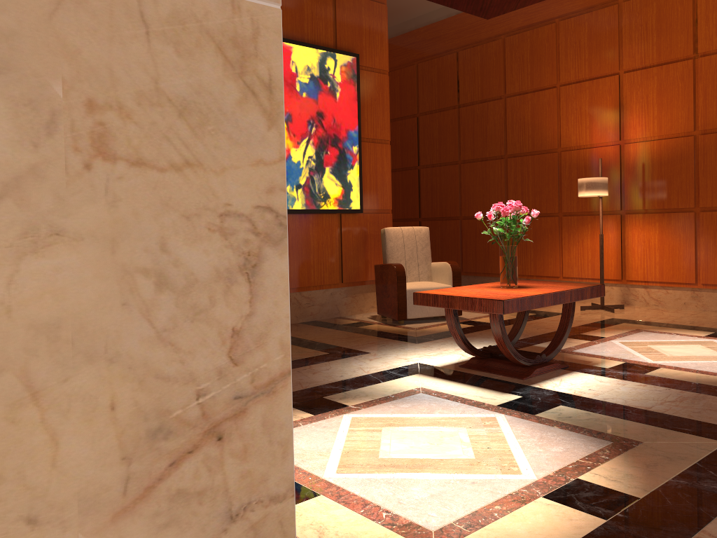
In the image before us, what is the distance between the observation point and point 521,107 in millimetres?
8108

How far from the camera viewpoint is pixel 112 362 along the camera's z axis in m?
0.51

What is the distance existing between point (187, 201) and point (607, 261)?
7.40m

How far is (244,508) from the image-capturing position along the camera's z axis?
1.95 feet

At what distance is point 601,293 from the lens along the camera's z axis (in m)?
4.27

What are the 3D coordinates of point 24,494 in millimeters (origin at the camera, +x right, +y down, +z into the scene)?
(-253, 190, 470)

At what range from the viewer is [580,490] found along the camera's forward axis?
2.24 m

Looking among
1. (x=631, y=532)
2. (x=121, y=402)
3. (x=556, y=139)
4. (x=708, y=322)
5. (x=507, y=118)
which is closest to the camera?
(x=121, y=402)

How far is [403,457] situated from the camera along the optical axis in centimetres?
261

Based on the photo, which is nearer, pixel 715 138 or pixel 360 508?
pixel 360 508

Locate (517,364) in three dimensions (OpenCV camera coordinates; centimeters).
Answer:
(105, 79, 407)

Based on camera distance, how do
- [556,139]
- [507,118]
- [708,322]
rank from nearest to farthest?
[708,322] → [556,139] → [507,118]

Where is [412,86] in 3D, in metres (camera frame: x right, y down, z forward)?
(0.84, -2.43, 9.57)

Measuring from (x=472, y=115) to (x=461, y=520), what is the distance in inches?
288

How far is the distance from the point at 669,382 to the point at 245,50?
12.6 feet

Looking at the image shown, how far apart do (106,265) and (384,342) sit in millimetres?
4806

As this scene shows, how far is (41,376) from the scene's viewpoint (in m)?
0.48

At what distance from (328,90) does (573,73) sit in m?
3.13

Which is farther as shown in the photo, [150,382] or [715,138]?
[715,138]

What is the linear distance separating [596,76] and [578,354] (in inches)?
161

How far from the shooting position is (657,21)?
6749mm

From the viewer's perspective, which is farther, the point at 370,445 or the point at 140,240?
the point at 370,445

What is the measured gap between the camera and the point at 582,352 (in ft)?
15.1
